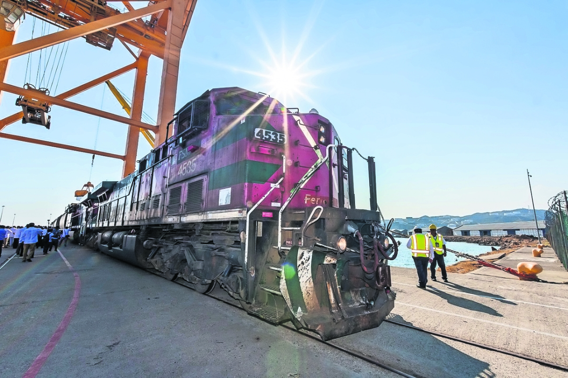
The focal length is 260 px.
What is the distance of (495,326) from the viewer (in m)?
3.56

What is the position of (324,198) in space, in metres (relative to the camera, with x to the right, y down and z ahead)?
(0.68, 0.17, 4.28)

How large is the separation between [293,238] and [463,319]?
119 inches

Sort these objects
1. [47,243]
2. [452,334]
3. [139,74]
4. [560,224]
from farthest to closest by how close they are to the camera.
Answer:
1. [139,74]
2. [47,243]
3. [560,224]
4. [452,334]

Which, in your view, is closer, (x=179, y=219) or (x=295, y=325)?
(x=295, y=325)

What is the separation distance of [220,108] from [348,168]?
2.61 meters

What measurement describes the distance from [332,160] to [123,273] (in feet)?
23.4

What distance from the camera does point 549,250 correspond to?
17.6 metres

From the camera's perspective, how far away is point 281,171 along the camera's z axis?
13.3 feet

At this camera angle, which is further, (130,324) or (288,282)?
(130,324)

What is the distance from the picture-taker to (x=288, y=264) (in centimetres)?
272

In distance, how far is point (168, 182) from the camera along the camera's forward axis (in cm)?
607

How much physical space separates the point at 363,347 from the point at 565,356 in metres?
2.08

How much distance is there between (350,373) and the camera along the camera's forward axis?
230 centimetres

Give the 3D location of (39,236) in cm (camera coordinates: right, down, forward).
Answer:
(-1499, 293, 1571)

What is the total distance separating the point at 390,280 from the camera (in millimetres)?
3275

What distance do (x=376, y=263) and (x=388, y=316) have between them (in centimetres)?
169

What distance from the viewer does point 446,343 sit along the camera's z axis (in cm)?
303

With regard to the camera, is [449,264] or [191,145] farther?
[449,264]

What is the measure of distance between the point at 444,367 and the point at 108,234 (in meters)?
12.0

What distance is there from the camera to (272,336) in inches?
123

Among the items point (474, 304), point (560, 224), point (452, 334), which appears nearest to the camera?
point (452, 334)

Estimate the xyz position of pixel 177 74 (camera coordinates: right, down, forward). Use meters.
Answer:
(-6.93, -7.41, 16.64)
